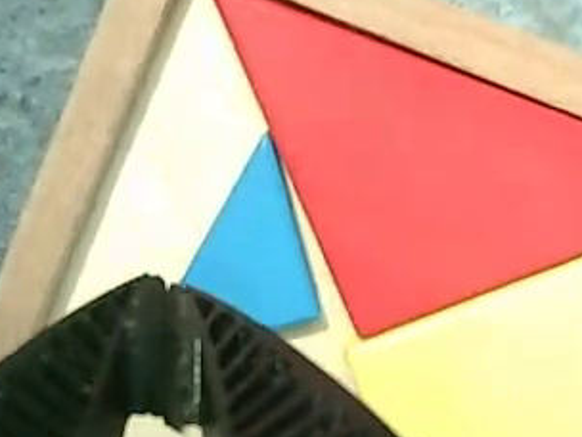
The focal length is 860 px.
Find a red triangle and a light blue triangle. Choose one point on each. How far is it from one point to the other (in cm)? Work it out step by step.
Red triangle: pixel (445, 186), depth ~ 14.7 cm
Light blue triangle: pixel (249, 263), depth ~ 15.2 cm
Offset in the image plane ~ 3.6 cm
Depth offset = 15.2 - 14.7 = 0.5 cm
Straight-line distance = sqrt(offset in the image plane**2 + depth offset**2) = sqrt(3.6**2 + 0.5**2) = 3.6 cm
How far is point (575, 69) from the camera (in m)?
0.144
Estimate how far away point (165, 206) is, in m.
0.159
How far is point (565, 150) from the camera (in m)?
0.144
